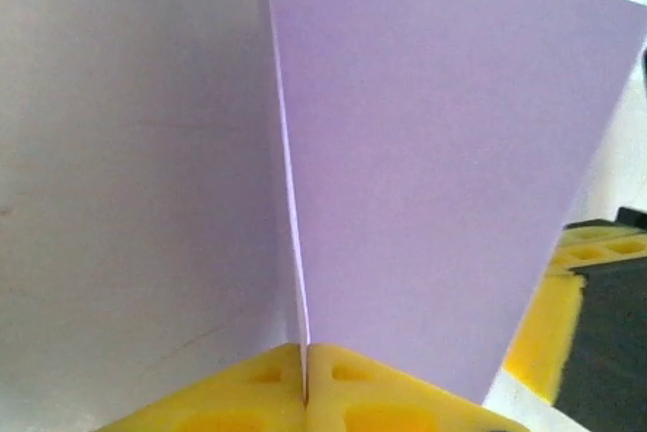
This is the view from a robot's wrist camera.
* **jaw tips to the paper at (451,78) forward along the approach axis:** 44 mm
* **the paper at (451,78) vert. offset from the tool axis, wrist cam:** 37 mm up
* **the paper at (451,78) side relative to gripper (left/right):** right
